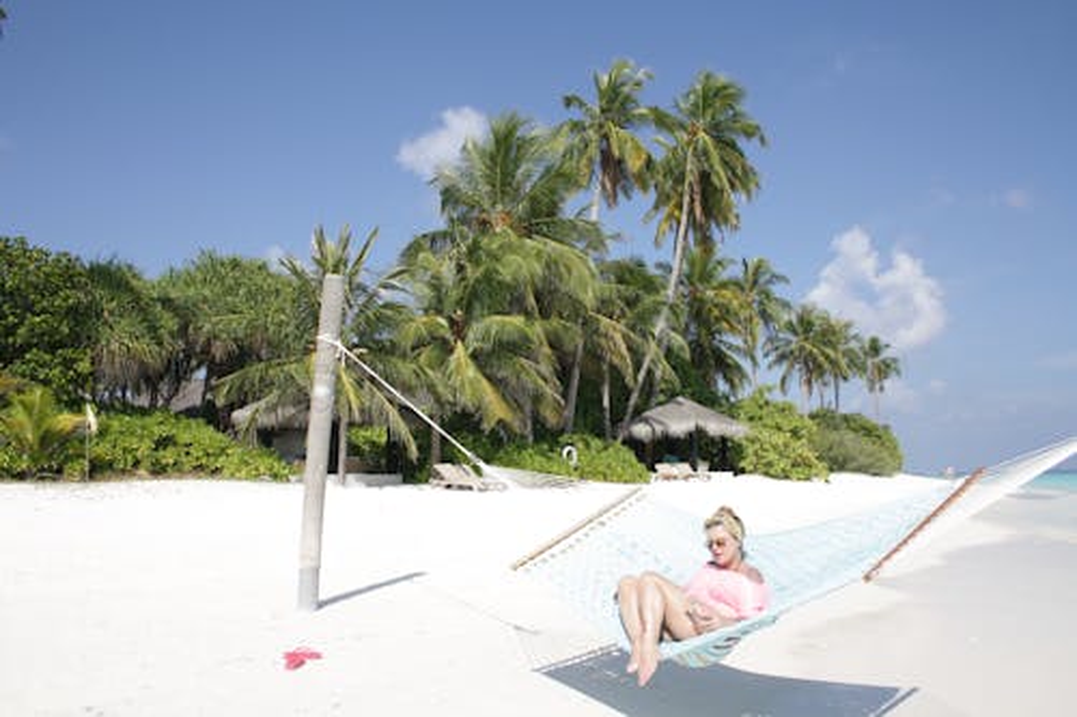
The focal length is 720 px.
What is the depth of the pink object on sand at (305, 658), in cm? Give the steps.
Edge pixels: (283, 665), (320, 653)
Actual size ≈ 15.8 cm
Apparent size = sqrt((320 - 283)^2 + (665 - 653)^2) = 39 px
Distance from the camera = focal length * actual size / apparent size = 720 * 15.8 / 39 = 291.7 cm
